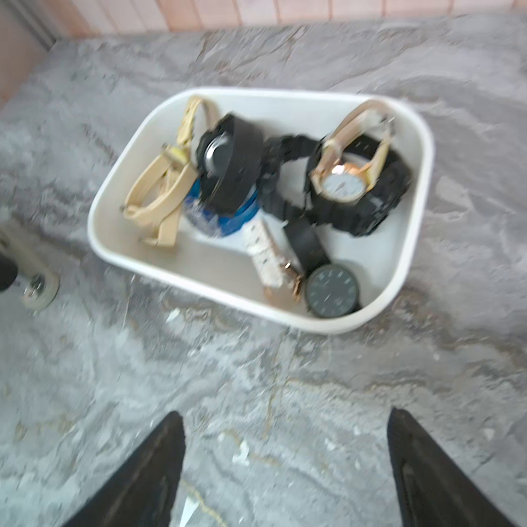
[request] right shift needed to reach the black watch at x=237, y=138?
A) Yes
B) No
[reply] B
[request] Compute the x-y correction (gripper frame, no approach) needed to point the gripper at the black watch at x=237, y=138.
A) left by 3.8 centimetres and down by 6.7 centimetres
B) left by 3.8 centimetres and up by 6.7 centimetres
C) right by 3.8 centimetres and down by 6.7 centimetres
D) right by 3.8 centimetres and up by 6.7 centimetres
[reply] B
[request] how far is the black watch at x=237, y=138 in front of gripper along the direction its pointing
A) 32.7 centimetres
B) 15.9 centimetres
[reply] B
